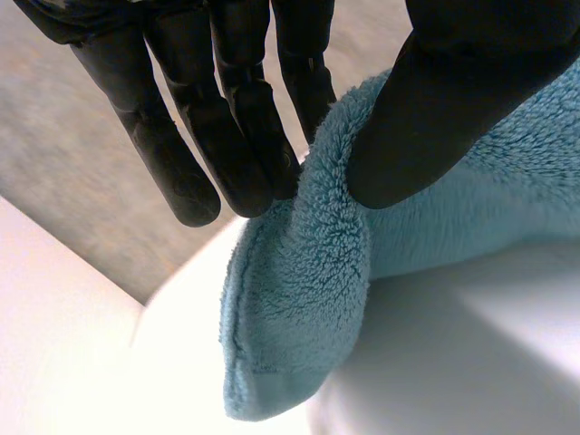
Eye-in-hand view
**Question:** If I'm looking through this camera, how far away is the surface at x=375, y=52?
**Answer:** 25.6 inches or so.

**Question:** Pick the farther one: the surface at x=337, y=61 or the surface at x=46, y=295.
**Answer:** That would be the surface at x=337, y=61.

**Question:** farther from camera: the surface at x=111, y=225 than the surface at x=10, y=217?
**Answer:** yes

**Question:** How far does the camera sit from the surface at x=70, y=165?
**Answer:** I'd say 23.1 inches.

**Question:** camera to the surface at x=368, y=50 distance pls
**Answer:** Looks like 25.4 inches.

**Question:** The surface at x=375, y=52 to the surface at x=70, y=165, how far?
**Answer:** It comes to 22.4 inches.

